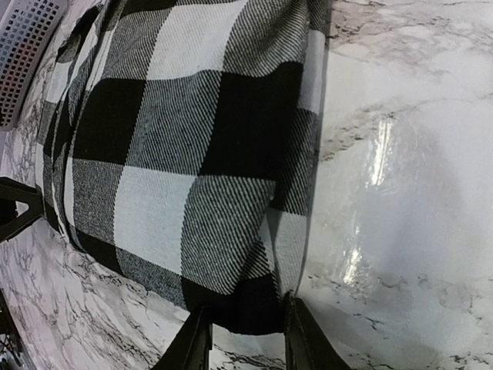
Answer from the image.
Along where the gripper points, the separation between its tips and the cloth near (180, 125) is 3.0 centimeters.
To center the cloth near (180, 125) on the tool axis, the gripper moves 2.2 centimeters left and 6.6 centimeters up.
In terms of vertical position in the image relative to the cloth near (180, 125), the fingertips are further down.
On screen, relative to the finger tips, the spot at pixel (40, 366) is lower.
